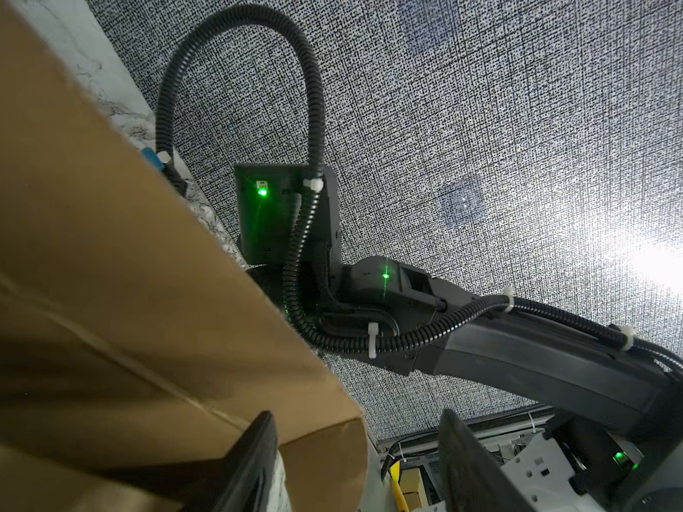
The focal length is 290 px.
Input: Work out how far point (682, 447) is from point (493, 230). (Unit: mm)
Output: 323mm
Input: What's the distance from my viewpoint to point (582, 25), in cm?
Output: 34.2cm
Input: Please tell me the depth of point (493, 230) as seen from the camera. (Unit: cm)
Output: 45.6cm
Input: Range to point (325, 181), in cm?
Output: 17.6cm
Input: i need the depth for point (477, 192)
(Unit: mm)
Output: 433mm
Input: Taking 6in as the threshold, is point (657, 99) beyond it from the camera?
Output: yes
